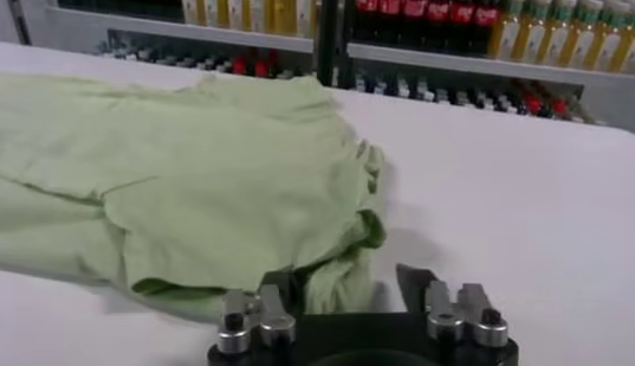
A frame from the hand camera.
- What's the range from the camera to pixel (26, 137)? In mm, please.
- 372 millimetres.
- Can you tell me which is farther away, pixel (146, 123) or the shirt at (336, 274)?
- Pixel (146, 123).
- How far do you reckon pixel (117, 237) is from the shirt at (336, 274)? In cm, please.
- 14.6 centimetres.
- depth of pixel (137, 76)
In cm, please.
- 55.2 centimetres.
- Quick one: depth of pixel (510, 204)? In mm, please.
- 337 millimetres.
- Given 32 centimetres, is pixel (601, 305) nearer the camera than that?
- Yes.
